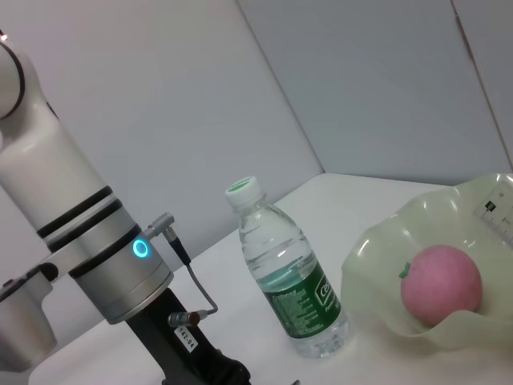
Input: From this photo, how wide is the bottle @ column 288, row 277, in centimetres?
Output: I'd put it at 5.9 cm.
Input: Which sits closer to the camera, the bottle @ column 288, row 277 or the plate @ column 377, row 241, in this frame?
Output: The bottle is in front.
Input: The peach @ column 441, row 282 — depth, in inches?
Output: Close to 15.4 in.
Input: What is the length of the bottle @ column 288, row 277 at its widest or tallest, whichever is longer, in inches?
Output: Approximately 7.2 in.
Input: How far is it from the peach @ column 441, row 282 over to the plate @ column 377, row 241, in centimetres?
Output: I'd say 11.8 cm.
